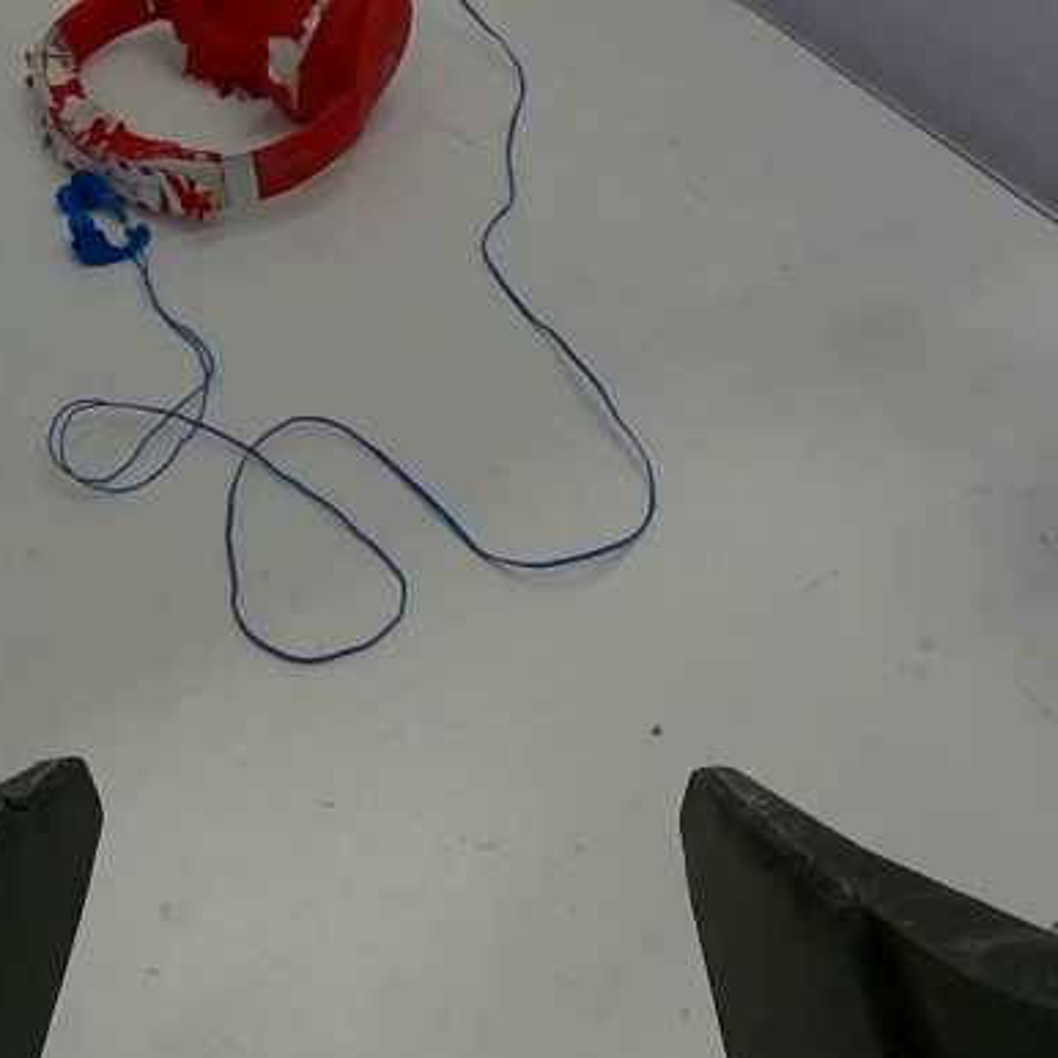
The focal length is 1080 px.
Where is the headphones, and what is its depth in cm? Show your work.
Pixel: (319, 56)
Edge pixels: (45, 109), (371, 109)
Apparent size = 371 - 45 = 326 px
Real size ≈ 15.5 cm
Depth = focal length × real size / apparent size = 1080 × 15.5 / 326 = 51.3 cm
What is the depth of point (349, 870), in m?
0.367
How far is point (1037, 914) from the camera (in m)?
0.400
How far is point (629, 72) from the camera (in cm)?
64.6
